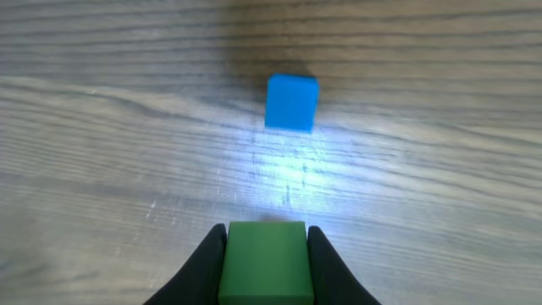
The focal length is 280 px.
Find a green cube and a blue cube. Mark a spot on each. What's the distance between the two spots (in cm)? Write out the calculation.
Green cube: at (264, 270), depth: about 7.8 cm
Blue cube: at (291, 102), depth: about 15.0 cm
Offset in the image plane: about 6.2 cm
Depth offset = 15.0 - 7.8 = 7.2 cm
Distance = sqrt(offset in the image plane^2 + depth offset^2) = sqrt(6.2^2 + 7.2^2) = 9.5 cm
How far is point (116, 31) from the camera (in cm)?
17.2
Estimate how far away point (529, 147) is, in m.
0.171
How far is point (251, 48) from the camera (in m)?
0.167
